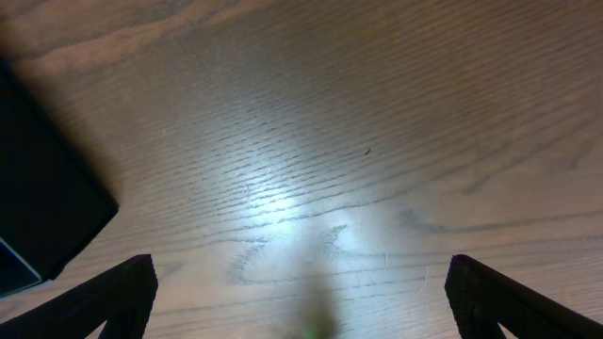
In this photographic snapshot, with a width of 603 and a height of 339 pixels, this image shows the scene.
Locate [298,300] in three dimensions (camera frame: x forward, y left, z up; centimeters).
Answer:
(30.9, 0.0, -13.4)

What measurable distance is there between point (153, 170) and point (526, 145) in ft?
0.95

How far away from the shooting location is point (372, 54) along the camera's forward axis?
20.3 cm

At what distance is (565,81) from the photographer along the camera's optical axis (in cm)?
20.5

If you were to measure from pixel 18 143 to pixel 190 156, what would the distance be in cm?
11.4

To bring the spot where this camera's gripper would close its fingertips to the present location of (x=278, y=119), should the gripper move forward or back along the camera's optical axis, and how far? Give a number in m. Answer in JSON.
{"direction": "forward", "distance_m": 0.131}

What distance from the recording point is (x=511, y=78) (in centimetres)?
20.6

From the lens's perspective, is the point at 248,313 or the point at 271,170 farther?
the point at 248,313

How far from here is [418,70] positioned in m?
0.21

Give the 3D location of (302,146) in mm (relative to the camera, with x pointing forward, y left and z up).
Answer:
(235, -3, 17)

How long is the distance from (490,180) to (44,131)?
0.35m

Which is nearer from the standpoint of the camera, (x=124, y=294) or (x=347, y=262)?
(x=124, y=294)

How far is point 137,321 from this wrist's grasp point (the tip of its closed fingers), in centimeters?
4.7

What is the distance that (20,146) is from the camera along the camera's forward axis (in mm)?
210

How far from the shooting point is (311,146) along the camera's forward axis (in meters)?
0.23

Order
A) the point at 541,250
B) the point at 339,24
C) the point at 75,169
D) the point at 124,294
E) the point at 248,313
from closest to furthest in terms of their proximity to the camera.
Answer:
the point at 124,294, the point at 339,24, the point at 75,169, the point at 541,250, the point at 248,313

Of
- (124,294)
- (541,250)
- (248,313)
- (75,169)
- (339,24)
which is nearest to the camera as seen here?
(124,294)

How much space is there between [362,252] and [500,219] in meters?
0.12

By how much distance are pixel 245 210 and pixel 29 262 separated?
0.476 feet

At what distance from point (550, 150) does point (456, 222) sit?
87 mm

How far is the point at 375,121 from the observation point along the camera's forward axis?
22.4 cm

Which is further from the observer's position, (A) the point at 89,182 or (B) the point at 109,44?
(A) the point at 89,182

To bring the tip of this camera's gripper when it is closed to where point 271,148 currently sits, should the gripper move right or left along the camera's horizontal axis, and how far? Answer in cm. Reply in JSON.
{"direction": "left", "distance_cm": 2.0}

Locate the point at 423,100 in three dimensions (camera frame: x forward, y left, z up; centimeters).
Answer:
(21.5, -8.8, 4.8)

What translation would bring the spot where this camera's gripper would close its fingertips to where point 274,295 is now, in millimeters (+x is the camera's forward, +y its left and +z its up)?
(212, 24, -93)

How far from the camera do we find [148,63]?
21.2cm

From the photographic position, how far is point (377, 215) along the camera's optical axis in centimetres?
25.9
